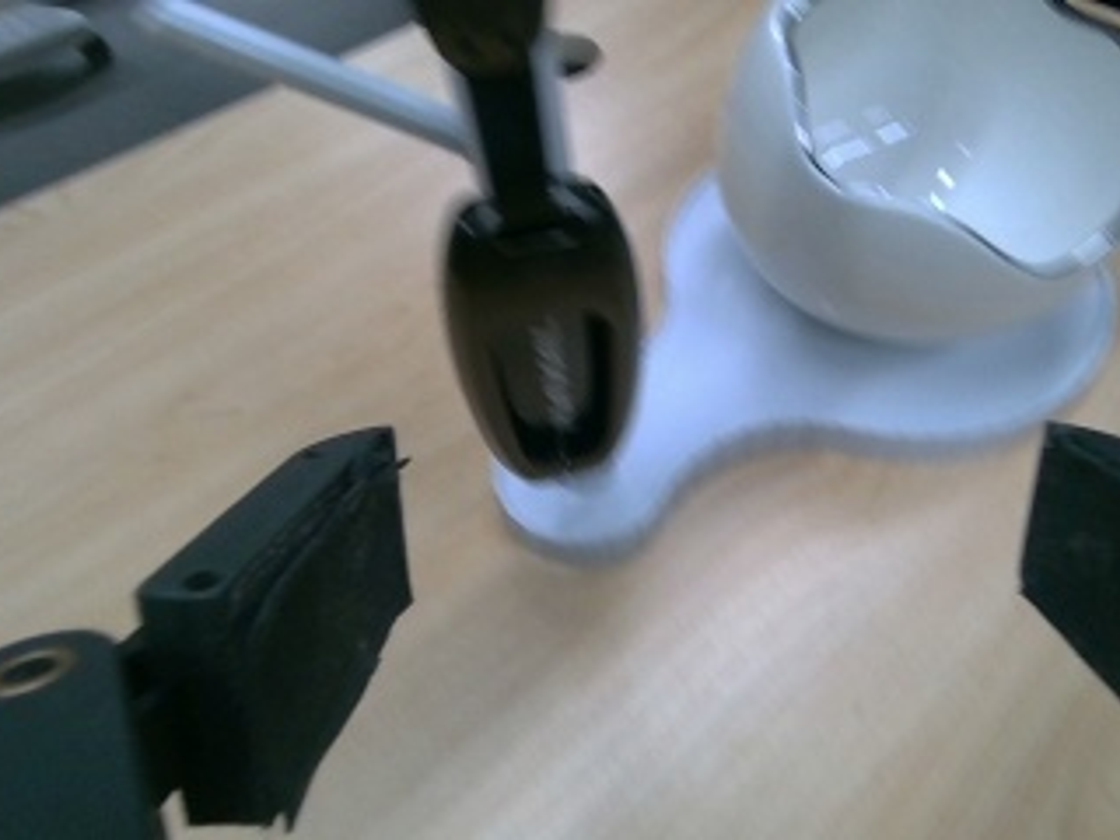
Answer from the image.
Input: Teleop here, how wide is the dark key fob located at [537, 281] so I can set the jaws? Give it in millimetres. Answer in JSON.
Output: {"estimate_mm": 40}
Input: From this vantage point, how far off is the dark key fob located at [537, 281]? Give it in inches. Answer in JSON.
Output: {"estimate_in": 5.8}
